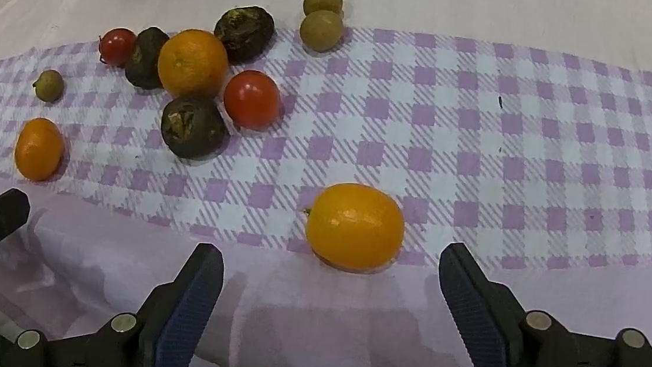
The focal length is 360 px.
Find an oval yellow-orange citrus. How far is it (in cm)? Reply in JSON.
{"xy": [356, 225], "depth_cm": 14.3}
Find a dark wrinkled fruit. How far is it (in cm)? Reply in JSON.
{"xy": [245, 29], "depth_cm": 20.3}
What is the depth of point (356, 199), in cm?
14.7
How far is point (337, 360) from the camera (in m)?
0.143
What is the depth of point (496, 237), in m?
0.161
